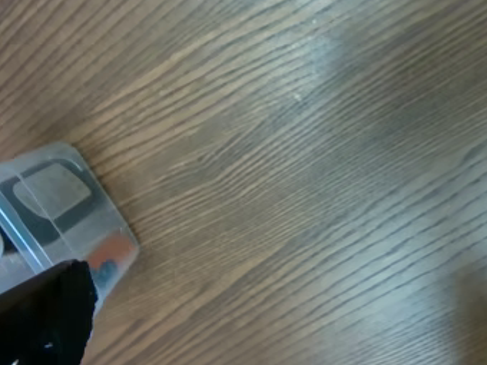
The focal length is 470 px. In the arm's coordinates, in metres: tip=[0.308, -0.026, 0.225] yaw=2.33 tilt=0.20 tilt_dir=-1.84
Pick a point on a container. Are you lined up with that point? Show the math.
Container: pixel (2, 219)
Going straight down, the gripper lands at: (345, 80)
Offset right in the image ~ -0.192 m
Offset up in the image ~ -0.069 m
Image right, in the arm's axes = (cos(yaw), sin(yaw)) = (cos(2.33), sin(2.33)) = (-0.688, 0.725)
Image up, in the arm's axes = (-sin(yaw), cos(yaw)) = (-0.725, -0.688)
Move = offset right * image right + offset up * image up = -0.192 * (-0.688, 0.725) + (-0.069) * (-0.725, -0.688) = (0.182, -0.092) m
Goal = tip + move = (0.308, -0.026) + (0.182, -0.092) = (0.490, -0.118) m
Length of the move = sqrt(0.182**2 + (-0.092)**2) = 0.204 m
Lined up (within 0.02 m)? 0.204 >= 0.02, so no
